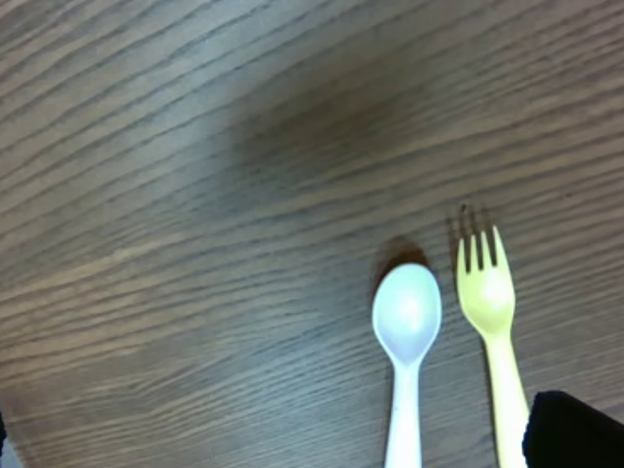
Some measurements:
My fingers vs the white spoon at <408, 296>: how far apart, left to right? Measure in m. Just about 0.071 m to the right.
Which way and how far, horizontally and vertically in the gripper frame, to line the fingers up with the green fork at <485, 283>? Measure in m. It's 0.107 m to the right and 0.062 m down in the gripper's frame.
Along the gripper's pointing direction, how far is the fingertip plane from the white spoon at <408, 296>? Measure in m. The white spoon at <408, 296>: 0.149 m.
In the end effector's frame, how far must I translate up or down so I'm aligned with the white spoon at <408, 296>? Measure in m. The gripper should go 0.069 m down.
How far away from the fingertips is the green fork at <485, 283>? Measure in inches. The green fork at <485, 283> is 7.7 in away.
